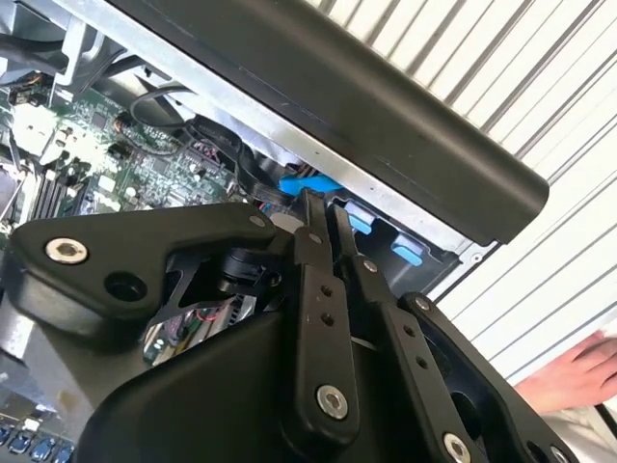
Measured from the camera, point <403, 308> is 0.117 metres away.
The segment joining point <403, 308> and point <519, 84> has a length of 0.252 metres.
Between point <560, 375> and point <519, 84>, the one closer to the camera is point <519, 84>.
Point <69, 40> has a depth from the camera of 0.153 metres.
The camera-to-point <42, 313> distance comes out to 0.065 metres.
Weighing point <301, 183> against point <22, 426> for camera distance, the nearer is point <301, 183>.
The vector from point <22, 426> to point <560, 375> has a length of 0.661 metres.
